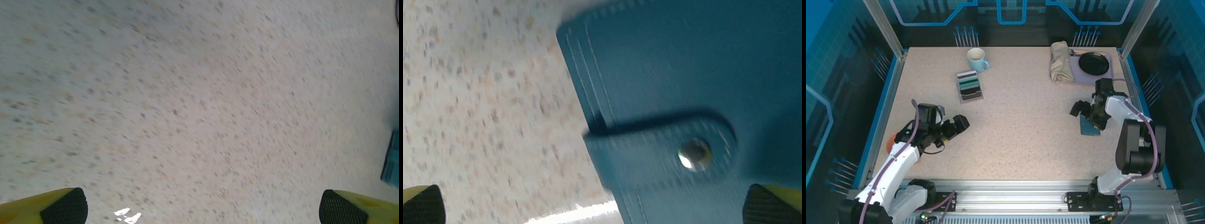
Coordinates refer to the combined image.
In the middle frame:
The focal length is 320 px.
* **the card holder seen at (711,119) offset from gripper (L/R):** Right: 3.6 centimeters
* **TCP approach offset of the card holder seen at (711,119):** 1.5 centimeters
